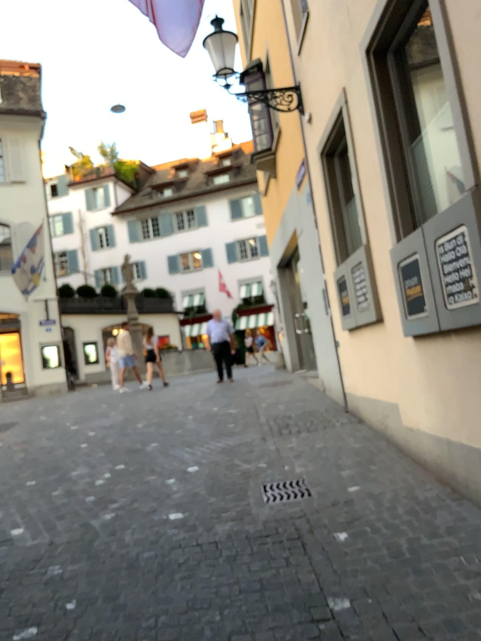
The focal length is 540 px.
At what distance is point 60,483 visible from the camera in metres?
4.86

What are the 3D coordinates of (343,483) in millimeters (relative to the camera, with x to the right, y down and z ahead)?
(822, 1343, 4289)

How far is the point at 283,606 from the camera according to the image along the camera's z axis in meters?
2.65

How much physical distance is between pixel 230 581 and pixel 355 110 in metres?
3.81

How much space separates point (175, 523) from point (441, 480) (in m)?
1.94

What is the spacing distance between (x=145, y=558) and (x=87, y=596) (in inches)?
17.9

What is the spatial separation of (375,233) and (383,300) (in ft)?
1.94

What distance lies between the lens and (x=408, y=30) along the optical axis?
158 inches

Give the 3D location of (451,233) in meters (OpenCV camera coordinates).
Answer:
(1.24, -0.47, 3.19)

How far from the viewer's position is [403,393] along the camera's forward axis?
4.59 meters

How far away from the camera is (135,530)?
12.1ft

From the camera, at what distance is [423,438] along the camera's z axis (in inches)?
166

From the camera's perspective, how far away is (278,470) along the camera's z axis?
4836mm

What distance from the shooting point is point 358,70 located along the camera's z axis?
4457 millimetres

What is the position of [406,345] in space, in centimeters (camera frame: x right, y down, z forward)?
(134, 26, 436)

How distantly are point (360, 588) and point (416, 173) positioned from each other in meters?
2.92

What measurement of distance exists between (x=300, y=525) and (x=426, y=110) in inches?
125

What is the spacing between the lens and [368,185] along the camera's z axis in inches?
183
